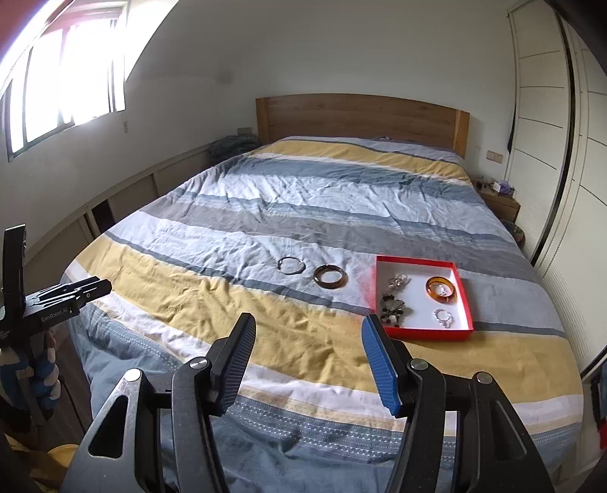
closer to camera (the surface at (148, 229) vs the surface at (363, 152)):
surface at (148, 229)
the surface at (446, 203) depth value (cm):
92.9
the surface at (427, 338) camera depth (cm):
37.8
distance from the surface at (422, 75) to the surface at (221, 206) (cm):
182.1
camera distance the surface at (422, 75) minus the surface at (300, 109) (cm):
-45.8
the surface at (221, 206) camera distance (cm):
89.5
